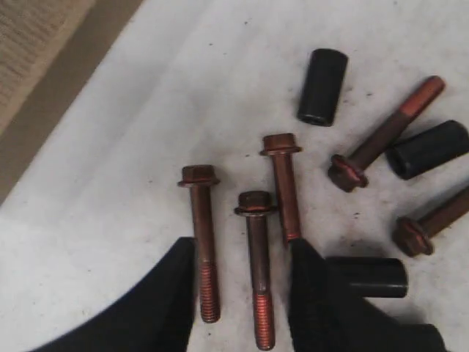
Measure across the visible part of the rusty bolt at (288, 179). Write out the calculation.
Real size ~ 4.3 cm
Endpoints: (276, 134), (300, 222)
Size in pixels = sqrt((300 - 276)**2 + (222 - 134)**2) = 91 px
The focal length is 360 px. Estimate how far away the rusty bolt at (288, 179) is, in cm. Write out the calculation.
Distance from the camera = focal length * real size / size in pixels = 360 * 4.3 / 91 = 17.0 cm
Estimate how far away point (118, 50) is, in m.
0.179
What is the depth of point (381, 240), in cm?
17.9
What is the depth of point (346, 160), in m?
0.166
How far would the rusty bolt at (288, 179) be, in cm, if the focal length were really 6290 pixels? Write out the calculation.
Distance from the camera = focal length * real size / size in pixels = 6290 * 4.3 / 91 = 297.2 cm
